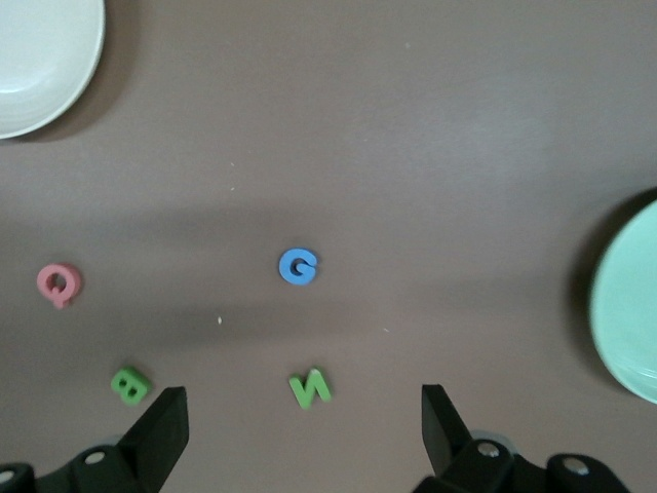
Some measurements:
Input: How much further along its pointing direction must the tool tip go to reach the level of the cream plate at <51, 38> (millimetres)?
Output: The cream plate at <51, 38> is 177 millimetres ahead.
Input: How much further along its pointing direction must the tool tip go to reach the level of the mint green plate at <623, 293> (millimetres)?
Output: The mint green plate at <623, 293> is 181 millimetres ahead.
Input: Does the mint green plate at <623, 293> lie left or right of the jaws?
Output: Pretty sure it's right.
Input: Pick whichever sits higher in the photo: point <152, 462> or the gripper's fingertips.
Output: The gripper's fingertips are higher in the photo.
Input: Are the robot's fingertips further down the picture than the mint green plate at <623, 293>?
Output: Yes.
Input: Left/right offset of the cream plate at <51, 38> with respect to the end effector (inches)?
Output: It comes to 8.3 inches left.
